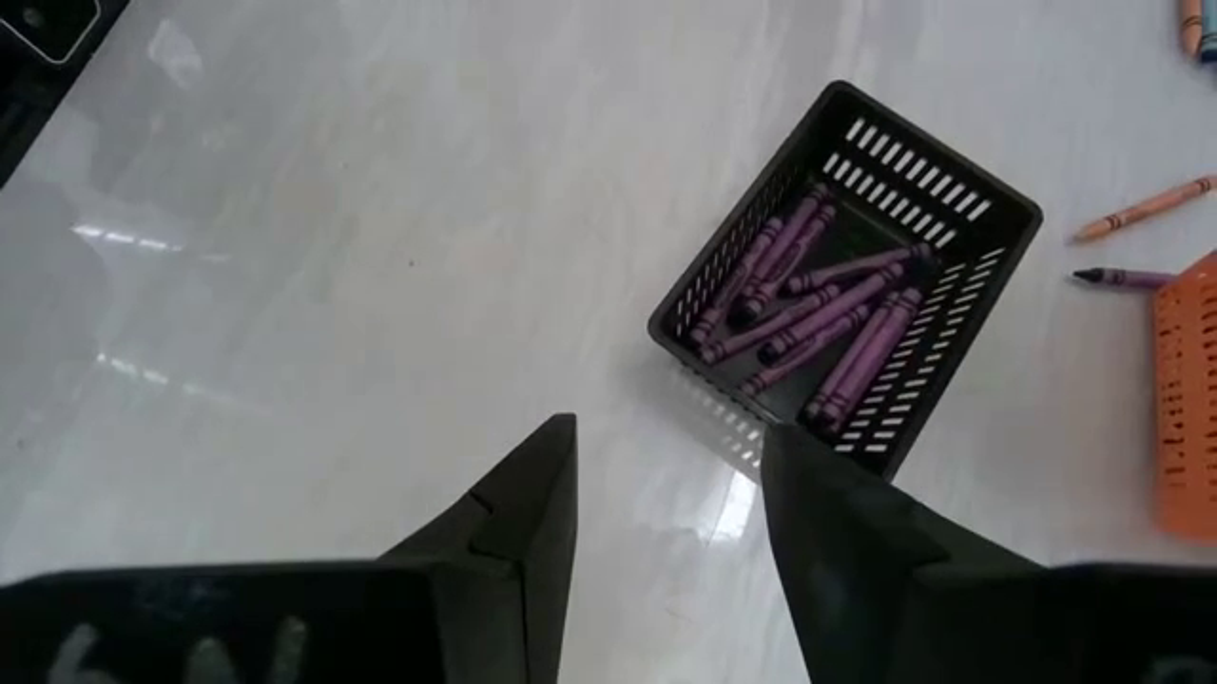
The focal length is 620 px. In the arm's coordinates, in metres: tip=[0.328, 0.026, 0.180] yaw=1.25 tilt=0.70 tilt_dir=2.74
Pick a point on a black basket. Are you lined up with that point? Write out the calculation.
Black basket: at (915, 192)
Where the gripper would land if lowered straight down: (607, 517)
Gap right in the picture ≈ 0.150 m
Gap up in the picture ≈ 0.152 m
Picture right, in the arm's axes = (cos(yaw), sin(yaw)) = (cos(1.25), sin(1.25)) = (0.315, 0.949)
Picture up, in the arm's axes = (-sin(yaw), cos(yaw)) = (-0.949, 0.315)
Move = gap right · picture right + gap up · picture up = 0.150 · (0.315, 0.949) + 0.152 · (-0.949, 0.315) = (-0.097, 0.190) m
Target = tip + move = (0.328, 0.026) + (-0.097, 0.190) = (0.231, 0.216) m
Length of the move = √((-0.097)² + 0.190²) = 0.213 m
Lined up (within 0.02 m)? 0.213 ≥ 0.02, so no
